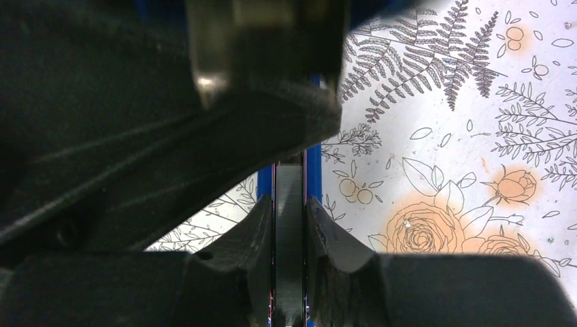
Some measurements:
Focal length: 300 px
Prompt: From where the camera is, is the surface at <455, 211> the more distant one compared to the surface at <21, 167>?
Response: yes

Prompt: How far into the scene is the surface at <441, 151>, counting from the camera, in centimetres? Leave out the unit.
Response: 15.8

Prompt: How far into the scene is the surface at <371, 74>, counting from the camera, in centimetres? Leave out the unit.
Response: 16.5

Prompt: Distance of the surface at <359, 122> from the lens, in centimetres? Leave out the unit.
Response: 16.3

